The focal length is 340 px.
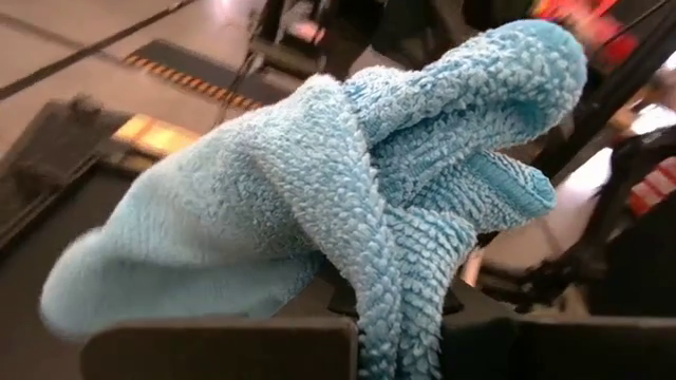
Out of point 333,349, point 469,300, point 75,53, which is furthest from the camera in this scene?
point 75,53

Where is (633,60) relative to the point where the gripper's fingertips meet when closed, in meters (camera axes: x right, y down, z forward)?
(0.375, -0.194, 0.337)

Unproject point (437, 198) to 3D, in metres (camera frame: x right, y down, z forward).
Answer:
(0.023, 0.001, 0.082)

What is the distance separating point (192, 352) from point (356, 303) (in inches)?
1.36

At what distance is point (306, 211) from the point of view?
77mm

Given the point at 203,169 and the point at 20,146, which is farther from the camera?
the point at 20,146

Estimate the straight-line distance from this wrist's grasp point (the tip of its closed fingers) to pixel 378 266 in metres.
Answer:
0.039

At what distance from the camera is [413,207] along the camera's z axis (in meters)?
0.081

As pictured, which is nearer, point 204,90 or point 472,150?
point 472,150

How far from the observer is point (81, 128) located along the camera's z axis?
3.243 feet

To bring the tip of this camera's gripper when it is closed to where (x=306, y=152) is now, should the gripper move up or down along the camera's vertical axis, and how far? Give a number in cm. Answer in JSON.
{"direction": "up", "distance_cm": 2.8}

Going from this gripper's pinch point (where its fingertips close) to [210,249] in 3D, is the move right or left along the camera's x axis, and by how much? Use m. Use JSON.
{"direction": "left", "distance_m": 0.047}

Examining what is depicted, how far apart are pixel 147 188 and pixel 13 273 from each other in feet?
1.752

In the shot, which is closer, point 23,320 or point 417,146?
point 417,146

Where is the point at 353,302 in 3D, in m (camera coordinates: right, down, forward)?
(0.002, 0.020, 0.064)

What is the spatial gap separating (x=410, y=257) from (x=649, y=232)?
8.215ft

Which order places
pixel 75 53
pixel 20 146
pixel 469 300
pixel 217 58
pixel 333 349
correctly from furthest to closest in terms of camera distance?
pixel 217 58
pixel 75 53
pixel 20 146
pixel 469 300
pixel 333 349

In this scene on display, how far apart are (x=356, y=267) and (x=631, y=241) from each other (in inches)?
100.83

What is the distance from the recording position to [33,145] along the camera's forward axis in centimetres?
88.9

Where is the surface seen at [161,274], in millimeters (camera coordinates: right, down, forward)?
(-56, 25, 106)

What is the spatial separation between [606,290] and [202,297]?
256.3 cm

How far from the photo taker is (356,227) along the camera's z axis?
0.073m

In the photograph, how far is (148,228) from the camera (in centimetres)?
9.9

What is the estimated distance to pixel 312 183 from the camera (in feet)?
0.247

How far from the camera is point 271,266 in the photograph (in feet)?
0.331

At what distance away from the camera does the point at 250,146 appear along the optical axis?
8.1 cm
